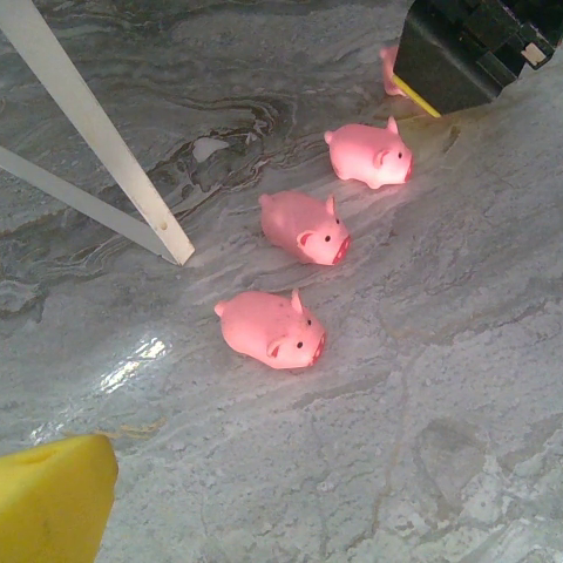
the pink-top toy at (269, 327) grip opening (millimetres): 45
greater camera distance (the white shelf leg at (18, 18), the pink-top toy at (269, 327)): pink-top toy
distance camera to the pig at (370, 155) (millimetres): 244
